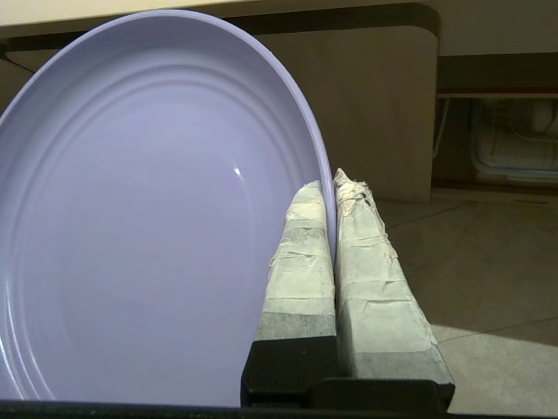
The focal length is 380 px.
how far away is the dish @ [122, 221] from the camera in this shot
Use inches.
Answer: The camera is 6.9in from the dish @ [122, 221].
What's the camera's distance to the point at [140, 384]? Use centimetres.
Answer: Roughly 15.8cm.
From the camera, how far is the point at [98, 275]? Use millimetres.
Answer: I'd say 175mm.
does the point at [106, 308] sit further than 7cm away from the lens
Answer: Yes
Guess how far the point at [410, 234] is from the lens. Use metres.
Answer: Approximately 0.923m.
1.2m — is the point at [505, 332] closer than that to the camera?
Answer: Yes
